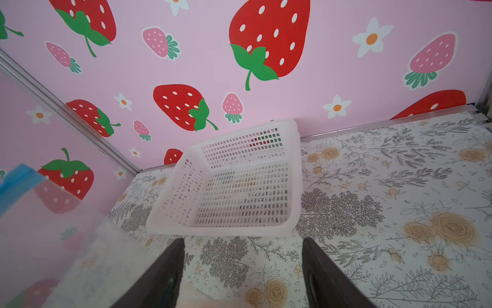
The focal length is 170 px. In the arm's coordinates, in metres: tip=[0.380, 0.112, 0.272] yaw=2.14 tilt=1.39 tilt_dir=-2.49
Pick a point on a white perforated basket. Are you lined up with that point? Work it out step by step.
White perforated basket: at (233, 190)
Where the gripper would land if lowered vertically: below the picture
Offset right in the picture ~ -0.141 m
Offset up in the picture ~ 0.272 m
Picture right, in the arm's axes = (cos(yaw), sin(yaw)) = (cos(2.14), sin(2.14)) = (-0.539, 0.842)
Picture up, in the arm's axes = (-sin(yaw), cos(yaw)) = (-0.842, -0.539)
Move = offset right * picture right + offset up * picture up = -0.141 * (-0.539, 0.842) + 0.272 * (-0.842, -0.539) = (-0.153, -0.265) m
New position = tip + move = (0.380, 0.112) + (-0.153, -0.265) = (0.227, -0.153) m
Distance to move = sqrt((-0.153)**2 + (-0.265)**2) = 0.306 m
Lined up (within 0.02 m)? 0.306 >= 0.02, so no
